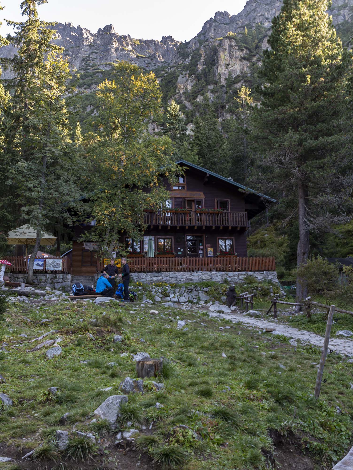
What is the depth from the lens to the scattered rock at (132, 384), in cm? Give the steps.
Opposite edges: (119, 385), (143, 385)
Physical span across the view ~ 36.7 cm
Span in the image = 143 - 119 = 24 px
Focal length ~ 370 px
Depth = focal length * physical span / span in the image = 370 * 36.7 / 24 = 565.8 cm
